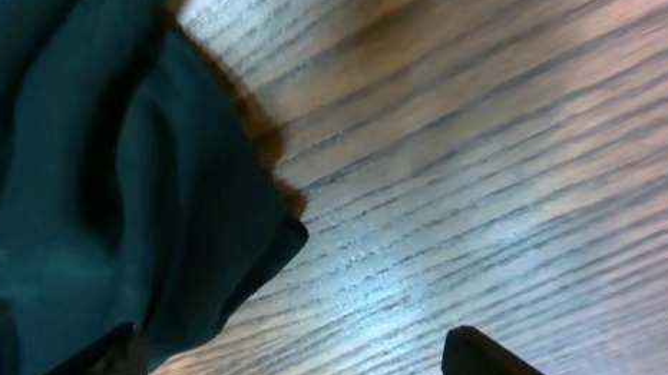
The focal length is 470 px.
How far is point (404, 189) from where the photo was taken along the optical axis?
0.124 metres

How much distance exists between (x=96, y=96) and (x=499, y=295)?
4.62 inches

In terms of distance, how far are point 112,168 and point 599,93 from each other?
0.116 metres

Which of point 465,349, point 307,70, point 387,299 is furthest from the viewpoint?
point 387,299

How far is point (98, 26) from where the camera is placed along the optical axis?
0.287 feet

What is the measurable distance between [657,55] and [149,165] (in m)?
0.120

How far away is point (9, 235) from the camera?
9.8cm

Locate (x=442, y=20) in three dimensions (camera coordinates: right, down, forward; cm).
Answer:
(2.4, -3.8, 10.7)

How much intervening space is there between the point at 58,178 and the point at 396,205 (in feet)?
0.269

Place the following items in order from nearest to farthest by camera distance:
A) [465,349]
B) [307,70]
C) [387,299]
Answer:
1. [465,349]
2. [307,70]
3. [387,299]

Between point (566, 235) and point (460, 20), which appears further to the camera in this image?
point (566, 235)

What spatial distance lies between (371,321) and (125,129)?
0.090 metres

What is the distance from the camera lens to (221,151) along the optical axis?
0.114 meters

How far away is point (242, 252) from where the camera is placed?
0.119 metres

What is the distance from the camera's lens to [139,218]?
0.370ft

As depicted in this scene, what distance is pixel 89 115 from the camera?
93mm

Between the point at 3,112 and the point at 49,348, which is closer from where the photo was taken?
the point at 3,112

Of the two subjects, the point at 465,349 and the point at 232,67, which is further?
the point at 232,67

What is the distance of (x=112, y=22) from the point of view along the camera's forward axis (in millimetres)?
89

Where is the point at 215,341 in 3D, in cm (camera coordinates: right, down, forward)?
(-3.8, 5.0, 14.9)

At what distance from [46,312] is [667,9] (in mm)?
171

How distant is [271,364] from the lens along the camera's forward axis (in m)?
0.152

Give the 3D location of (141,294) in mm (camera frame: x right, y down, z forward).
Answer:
(-52, 29, 121)
